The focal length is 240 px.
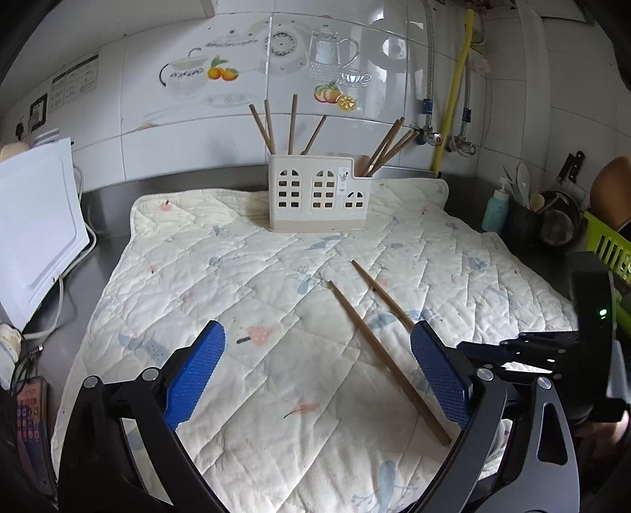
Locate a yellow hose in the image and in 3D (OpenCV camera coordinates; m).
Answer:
(454, 99), at (0.352, -0.403, 0.459)

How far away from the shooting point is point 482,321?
0.26 metres

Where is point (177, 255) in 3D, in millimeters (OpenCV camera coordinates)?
(-234, 0, 356)

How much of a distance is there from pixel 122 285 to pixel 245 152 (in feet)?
1.16

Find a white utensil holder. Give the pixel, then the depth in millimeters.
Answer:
(316, 193), 425 millimeters

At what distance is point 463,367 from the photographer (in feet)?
0.23

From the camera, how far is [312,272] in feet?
1.11

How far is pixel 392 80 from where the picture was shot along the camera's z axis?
0.45 m

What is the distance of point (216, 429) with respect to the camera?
140 mm

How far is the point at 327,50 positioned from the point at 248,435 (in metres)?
0.63

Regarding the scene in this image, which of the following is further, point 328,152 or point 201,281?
point 328,152

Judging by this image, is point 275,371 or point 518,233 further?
point 518,233

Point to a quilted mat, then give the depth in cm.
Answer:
[245,276], 31.9 cm

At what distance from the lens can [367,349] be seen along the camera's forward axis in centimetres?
22.7

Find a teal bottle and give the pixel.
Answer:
[495, 209]

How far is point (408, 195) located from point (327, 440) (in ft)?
1.88

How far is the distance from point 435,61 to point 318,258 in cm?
61.5

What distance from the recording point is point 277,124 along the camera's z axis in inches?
17.77

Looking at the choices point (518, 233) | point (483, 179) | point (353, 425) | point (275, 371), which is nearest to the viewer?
point (353, 425)

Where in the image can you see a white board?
[40,229]

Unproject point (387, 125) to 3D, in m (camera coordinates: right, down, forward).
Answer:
(0.168, -0.314, 0.512)

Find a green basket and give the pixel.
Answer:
[607, 245]

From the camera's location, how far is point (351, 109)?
47.2 centimetres
